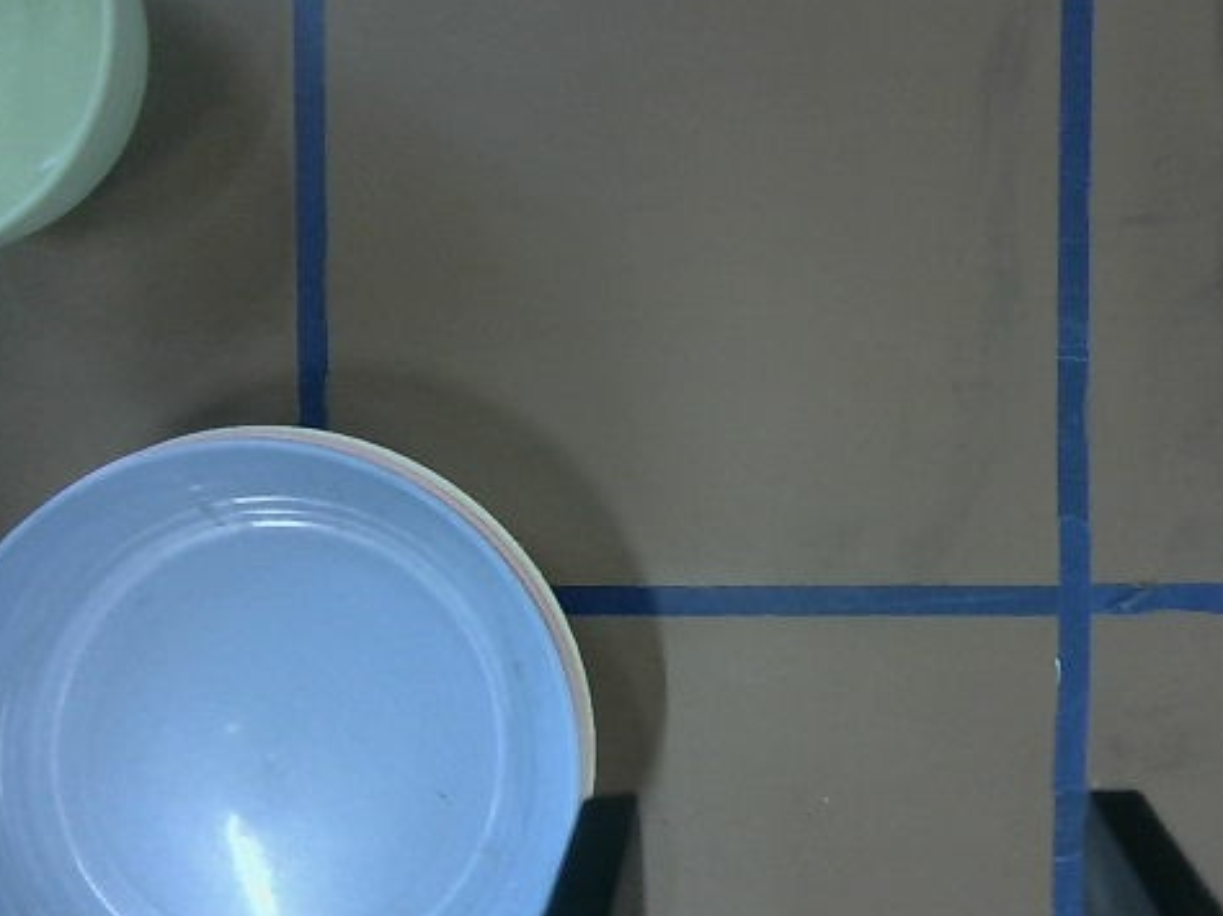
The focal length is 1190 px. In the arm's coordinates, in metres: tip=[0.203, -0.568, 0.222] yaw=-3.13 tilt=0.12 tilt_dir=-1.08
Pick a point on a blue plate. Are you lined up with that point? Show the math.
Blue plate: at (269, 734)
Where the gripper would land: (850, 611)
Offset right in the picture ≈ -0.189 m
Offset up in the picture ≈ -0.038 m
Picture right, in the arm's axes = (cos(yaw), sin(yaw)) = (cos(-3.13), sin(-3.13)) = (-1.000, -0.012)
Picture up, in the arm's axes = (-sin(yaw), cos(yaw)) = (0.012, -1.000)
Move = offset right × picture right + offset up × picture up = -0.189 × (-1.000, -0.012) + (-0.038) × (0.012, -1.000) = (0.189, 0.040) m
Target = tip + move = (0.203, -0.568) + (0.189, 0.040) = (0.392, -0.528) m
Distance to move = √(0.189² + 0.040²) = 0.193 m
Lined up (within 0.02 m)? 0.193 ≥ 0.02, so no
